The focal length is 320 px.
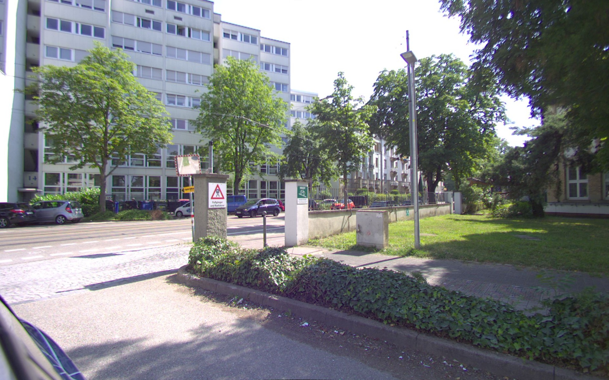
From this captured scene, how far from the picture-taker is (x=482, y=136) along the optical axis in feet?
106

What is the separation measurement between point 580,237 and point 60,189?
43919mm

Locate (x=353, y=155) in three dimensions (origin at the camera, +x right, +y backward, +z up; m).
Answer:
(3.53, -20.78, 2.14)

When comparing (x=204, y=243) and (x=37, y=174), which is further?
(x=37, y=174)

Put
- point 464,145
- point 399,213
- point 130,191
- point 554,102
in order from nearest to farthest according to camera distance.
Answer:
1. point 554,102
2. point 399,213
3. point 464,145
4. point 130,191

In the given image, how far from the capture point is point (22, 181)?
100 ft

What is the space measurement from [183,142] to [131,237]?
2651cm

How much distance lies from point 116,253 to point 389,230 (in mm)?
8105

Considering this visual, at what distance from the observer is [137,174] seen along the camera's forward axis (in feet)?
117

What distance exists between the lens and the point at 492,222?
603 inches

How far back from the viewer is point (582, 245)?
7.46 meters

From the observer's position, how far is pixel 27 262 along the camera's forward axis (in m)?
8.51

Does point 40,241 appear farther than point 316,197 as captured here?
Yes

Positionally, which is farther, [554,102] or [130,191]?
[130,191]

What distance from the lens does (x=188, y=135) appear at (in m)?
38.1

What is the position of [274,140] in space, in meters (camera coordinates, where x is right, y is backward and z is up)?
(-2.67, -33.07, 4.96)

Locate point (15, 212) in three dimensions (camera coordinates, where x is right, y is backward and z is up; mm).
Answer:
(-16549, -18441, -1330)

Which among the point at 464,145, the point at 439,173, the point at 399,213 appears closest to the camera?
the point at 399,213

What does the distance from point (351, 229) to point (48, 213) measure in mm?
20273

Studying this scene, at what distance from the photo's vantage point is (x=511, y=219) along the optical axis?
16.9 metres

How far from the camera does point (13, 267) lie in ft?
25.7

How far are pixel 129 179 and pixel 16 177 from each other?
9473 millimetres

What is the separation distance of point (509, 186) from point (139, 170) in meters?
34.8
